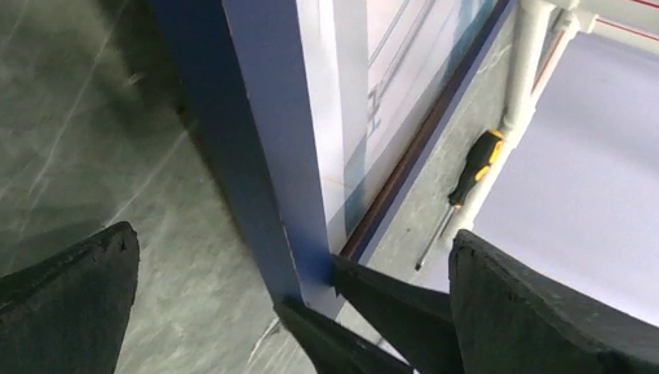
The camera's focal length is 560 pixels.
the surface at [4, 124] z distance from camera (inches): 4.5
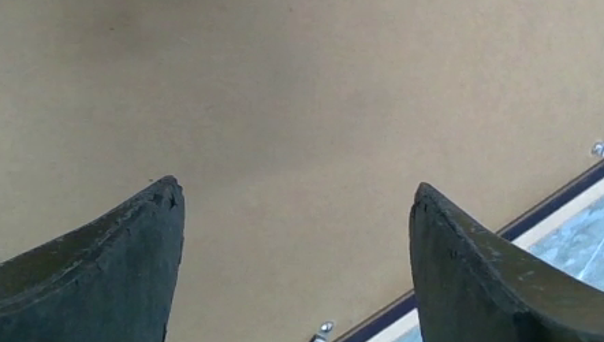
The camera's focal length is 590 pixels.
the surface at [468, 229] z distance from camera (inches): 4.3
